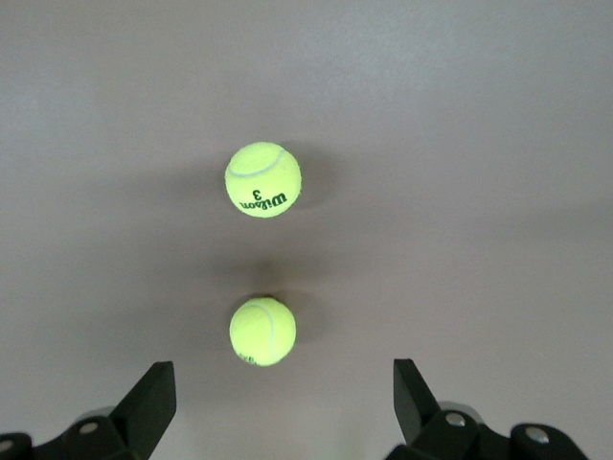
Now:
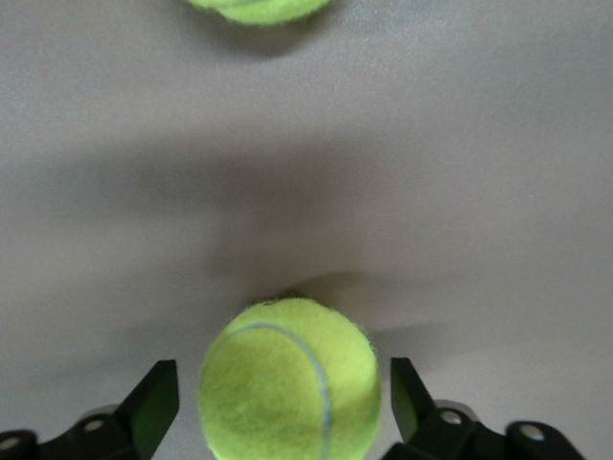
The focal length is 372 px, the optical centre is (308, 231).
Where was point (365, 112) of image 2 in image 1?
[298, 234]
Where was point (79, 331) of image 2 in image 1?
[181, 304]
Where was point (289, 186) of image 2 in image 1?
[269, 256]
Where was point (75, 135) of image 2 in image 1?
[194, 232]
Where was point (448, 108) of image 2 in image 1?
[328, 235]
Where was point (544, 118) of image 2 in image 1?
[362, 240]
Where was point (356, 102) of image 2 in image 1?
[295, 230]
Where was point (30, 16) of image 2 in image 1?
[187, 196]
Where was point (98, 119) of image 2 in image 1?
[203, 228]
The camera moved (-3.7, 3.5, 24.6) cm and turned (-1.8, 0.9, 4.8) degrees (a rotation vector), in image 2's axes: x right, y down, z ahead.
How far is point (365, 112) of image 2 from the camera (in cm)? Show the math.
Match in image 1: (298, 234)
Lens distortion: small
Corrected for the turn = (298, 234) rotated by (1.8, -0.9, -4.8) degrees = (292, 223)
Shift in y = 223 - 112 = 111 px
Pixels from centre = 223 - 231 = -8 px
Depth = (focal length * move down - pixels from centre * move ahead) / shift = (372 * 3.5 - (-8) * 24.6) / 111 = (1302 - (-196.8)) / 111 = 1498.8 / 111 = 13.5 cm
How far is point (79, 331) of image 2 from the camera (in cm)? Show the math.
Match in image 1: (181, 304)
Lens distortion: small
Corrected for the turn = (181, 304) rotated by (1.8, -0.9, -4.8) degrees = (181, 303)
Shift in x = 181 - 79 = 102 px
Pixels from centre = 181 - 308 = -127 px
Depth = (focal length * move right - pixels from centre * move ahead) / shift = (372 * (-3.7) - (-127) * 24.6) / 102 = (-1376.4 - (-3124.2)) / 102 = 1747.8 / 102 = 17.1 cm
